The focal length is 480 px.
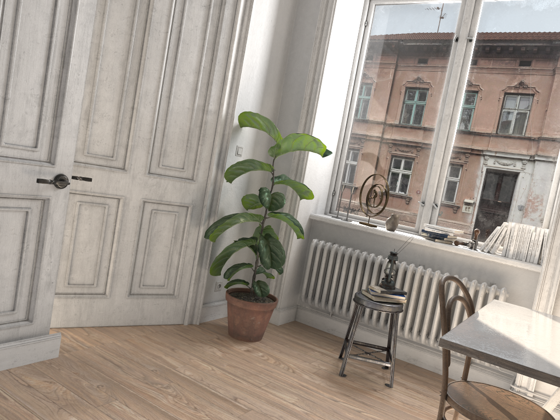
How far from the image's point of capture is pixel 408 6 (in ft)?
13.1

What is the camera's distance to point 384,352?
378 cm

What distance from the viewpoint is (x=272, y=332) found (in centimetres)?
379

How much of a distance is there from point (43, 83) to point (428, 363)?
311 cm

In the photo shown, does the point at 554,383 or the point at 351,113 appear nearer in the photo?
the point at 554,383

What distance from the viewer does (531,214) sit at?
3.48 metres

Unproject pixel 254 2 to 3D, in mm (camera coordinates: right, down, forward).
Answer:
(-186, -1552, 3555)

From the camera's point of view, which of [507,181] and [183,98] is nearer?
[183,98]

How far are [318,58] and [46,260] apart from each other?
2499 millimetres

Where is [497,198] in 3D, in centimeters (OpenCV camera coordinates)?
(162, -12, 360)

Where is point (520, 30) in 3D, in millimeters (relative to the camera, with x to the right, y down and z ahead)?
(1763, -1341, 3549)

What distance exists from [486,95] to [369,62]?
3.36ft

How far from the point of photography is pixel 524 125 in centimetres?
352

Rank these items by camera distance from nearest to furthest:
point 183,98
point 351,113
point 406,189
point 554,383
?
point 554,383, point 183,98, point 406,189, point 351,113

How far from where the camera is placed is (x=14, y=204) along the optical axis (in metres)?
2.42

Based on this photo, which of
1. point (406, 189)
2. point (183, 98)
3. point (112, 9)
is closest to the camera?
point (112, 9)

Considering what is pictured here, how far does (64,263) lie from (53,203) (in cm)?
67

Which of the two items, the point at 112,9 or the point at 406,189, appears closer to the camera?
the point at 112,9

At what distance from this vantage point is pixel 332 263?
152 inches

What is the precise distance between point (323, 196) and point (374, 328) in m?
1.20

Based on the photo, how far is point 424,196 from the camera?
3.88 meters

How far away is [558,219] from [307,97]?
78.6 inches

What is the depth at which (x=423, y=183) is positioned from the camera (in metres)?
3.90
